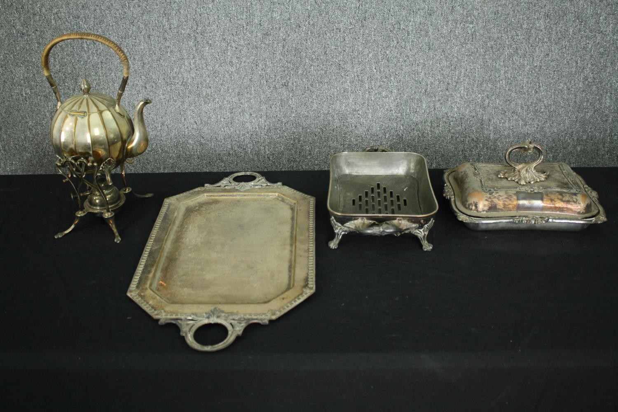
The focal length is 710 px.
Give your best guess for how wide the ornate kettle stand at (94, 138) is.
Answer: ~0.17 metres.
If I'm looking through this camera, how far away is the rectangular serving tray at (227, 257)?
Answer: ~1.24 metres.
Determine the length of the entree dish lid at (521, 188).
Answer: ~0.27 metres.
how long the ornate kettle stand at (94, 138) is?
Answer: ~0.37 metres.
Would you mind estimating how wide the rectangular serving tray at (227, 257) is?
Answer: ~0.34 metres.
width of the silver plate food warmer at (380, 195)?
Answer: ~0.20 metres.
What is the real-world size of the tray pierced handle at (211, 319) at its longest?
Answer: ~0.17 metres.
